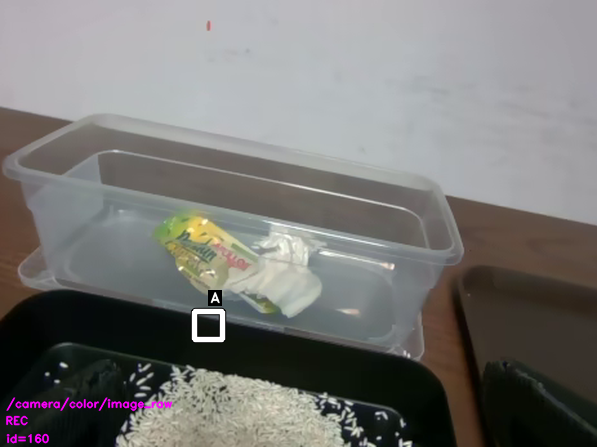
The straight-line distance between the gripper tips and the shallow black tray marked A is 7 in.
